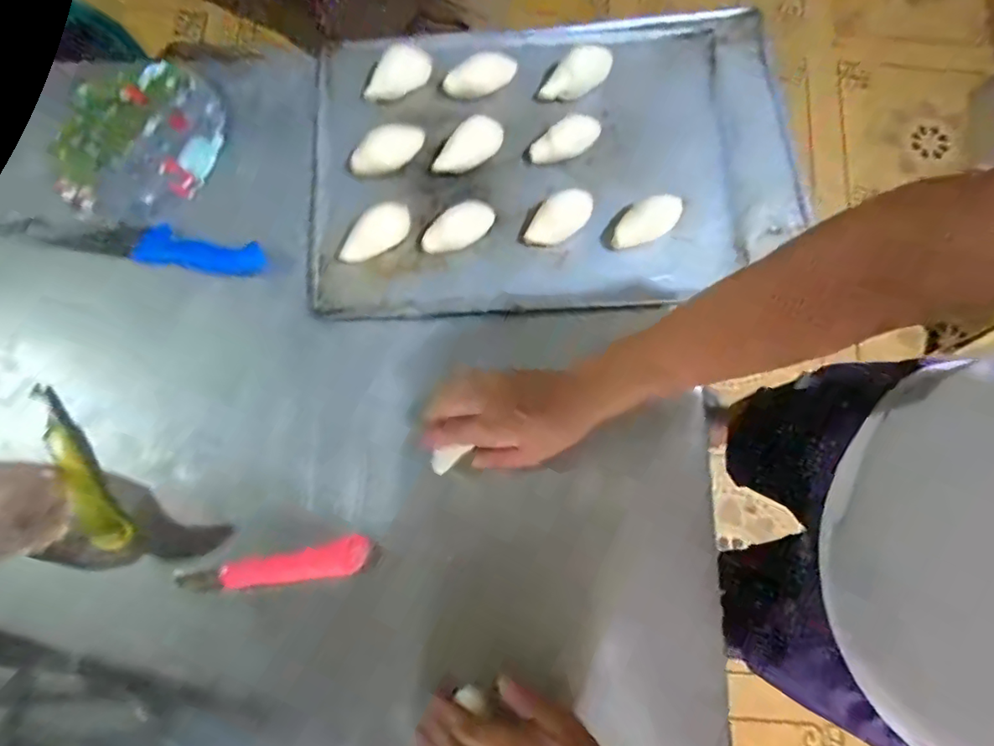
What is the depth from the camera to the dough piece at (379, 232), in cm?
54.6
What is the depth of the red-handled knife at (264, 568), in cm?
50.5
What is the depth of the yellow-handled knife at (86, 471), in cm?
51.6
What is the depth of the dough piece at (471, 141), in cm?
55.8
